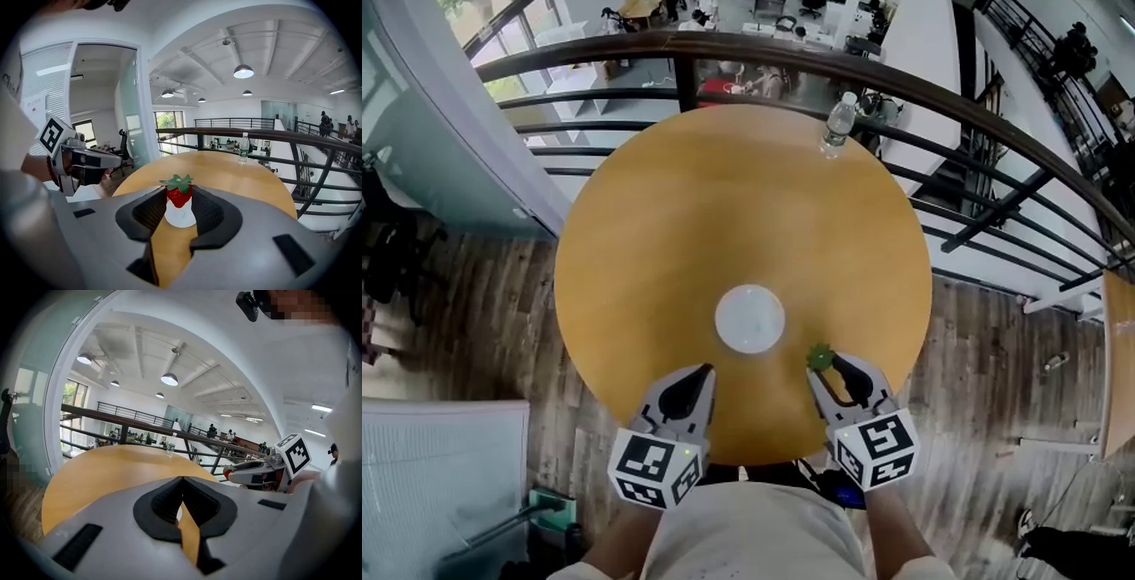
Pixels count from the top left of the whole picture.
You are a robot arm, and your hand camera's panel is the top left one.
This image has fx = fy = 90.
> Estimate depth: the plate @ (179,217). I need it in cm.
That's 26.5 centimeters.
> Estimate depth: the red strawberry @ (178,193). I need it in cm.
That's 10.1 centimeters.
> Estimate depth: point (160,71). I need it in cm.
That's 322.5 centimeters.
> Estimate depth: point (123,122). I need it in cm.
That's 193.4 centimeters.
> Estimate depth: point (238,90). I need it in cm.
That's 438.2 centimeters.
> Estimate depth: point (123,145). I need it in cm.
That's 200.4 centimeters.
